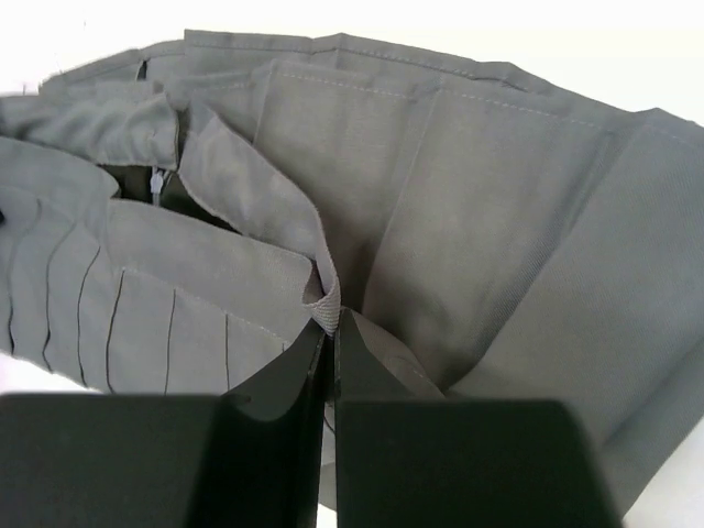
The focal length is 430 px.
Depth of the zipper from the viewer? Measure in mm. 250
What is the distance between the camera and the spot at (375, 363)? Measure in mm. 96
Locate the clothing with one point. (462, 209)
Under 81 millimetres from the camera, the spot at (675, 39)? no
